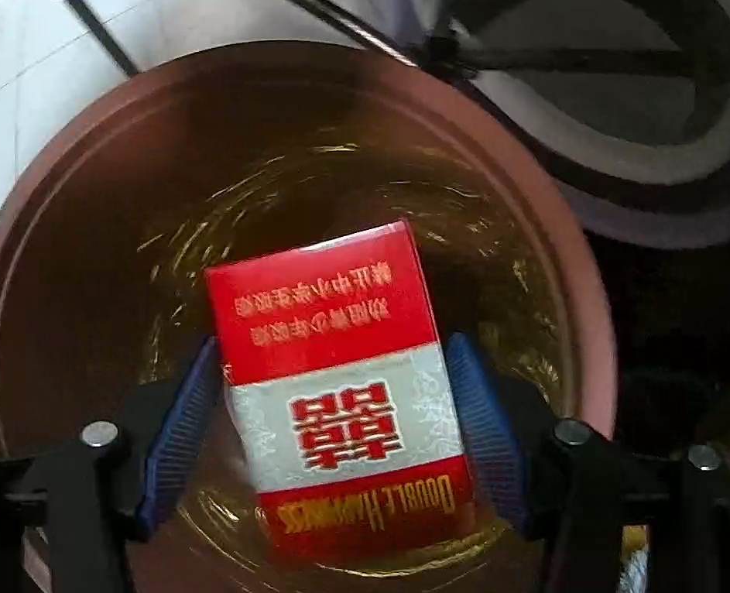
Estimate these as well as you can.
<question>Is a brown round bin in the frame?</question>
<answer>Yes.</answer>
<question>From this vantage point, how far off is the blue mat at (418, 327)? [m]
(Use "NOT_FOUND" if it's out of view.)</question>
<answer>NOT_FOUND</answer>
